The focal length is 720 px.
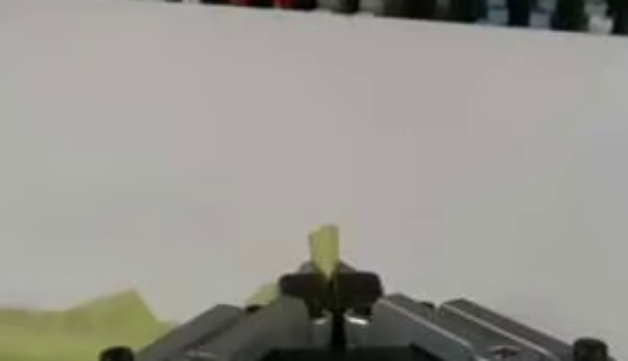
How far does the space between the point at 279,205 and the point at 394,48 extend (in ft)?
0.627

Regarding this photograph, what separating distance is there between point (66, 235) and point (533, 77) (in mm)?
306

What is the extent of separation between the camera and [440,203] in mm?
368

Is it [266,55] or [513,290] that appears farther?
[266,55]

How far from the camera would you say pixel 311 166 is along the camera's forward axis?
39.8cm

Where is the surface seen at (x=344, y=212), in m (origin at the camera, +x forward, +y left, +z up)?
(0.365, -0.015, -0.015)

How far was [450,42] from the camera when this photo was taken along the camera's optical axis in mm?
513

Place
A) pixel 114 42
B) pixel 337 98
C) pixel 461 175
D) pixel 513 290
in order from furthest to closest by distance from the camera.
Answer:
pixel 114 42, pixel 337 98, pixel 461 175, pixel 513 290

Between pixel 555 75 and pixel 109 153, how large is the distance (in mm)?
288

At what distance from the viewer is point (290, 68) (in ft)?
1.605

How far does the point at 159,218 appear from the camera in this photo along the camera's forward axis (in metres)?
0.363

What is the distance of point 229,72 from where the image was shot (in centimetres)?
48.6

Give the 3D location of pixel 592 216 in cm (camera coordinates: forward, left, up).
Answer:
(35.7, -13.7, -1.7)

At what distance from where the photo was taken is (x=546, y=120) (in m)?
0.429

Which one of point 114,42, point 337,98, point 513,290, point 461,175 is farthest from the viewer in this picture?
point 114,42

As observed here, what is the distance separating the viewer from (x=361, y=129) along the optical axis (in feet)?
1.396

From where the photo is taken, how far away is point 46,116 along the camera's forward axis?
0.447 meters

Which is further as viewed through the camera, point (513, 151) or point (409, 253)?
point (513, 151)

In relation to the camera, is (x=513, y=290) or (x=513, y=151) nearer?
(x=513, y=290)

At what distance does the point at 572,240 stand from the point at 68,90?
32.7cm

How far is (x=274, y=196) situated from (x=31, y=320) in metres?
0.131

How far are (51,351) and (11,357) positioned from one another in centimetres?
1.4

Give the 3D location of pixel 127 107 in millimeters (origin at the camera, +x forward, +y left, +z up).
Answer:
(455, 119, 47)
